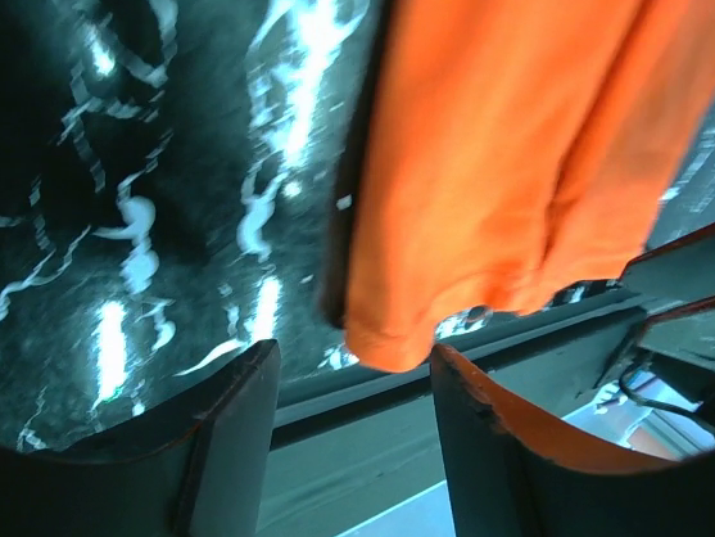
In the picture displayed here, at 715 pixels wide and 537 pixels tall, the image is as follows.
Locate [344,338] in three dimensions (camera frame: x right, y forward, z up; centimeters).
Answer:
(-0.5, 20.6, -2.9)

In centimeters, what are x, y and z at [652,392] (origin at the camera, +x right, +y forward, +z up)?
(31.4, 52.0, -13.2)

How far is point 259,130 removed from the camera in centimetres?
13.1

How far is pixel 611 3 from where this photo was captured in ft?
0.56

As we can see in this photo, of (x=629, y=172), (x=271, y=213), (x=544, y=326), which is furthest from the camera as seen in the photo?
(x=544, y=326)

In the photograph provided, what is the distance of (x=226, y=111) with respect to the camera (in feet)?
0.40

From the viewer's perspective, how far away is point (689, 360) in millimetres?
187

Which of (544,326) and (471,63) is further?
(544,326)

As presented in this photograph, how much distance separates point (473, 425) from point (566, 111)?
13.9cm

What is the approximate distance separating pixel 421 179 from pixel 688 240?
0.411 ft

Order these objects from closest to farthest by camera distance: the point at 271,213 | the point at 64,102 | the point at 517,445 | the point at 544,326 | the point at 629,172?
the point at 517,445 → the point at 64,102 → the point at 271,213 → the point at 629,172 → the point at 544,326

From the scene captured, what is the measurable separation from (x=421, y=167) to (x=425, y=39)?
38 mm

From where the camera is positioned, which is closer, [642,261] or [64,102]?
[64,102]

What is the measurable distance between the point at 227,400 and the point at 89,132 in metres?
0.07

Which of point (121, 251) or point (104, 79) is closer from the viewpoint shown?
point (104, 79)

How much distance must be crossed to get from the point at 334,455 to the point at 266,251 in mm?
146

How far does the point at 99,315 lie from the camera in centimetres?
13.5

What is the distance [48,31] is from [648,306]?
0.48m

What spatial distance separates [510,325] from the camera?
29.8cm

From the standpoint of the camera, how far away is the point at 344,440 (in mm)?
256

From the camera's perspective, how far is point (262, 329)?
175mm

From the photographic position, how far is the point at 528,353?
339mm

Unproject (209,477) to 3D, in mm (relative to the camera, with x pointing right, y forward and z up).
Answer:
(-24, 79, -34)
